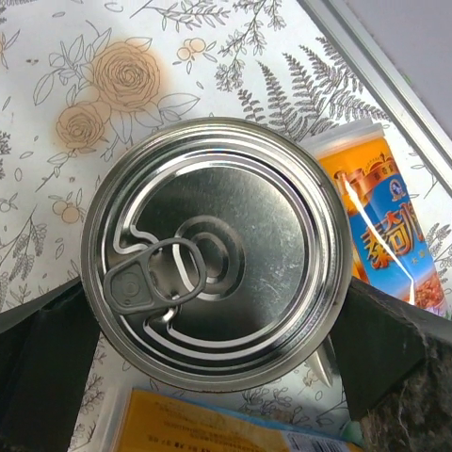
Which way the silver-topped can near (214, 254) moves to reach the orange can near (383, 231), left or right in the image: right.
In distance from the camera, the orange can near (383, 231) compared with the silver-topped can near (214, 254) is farther.
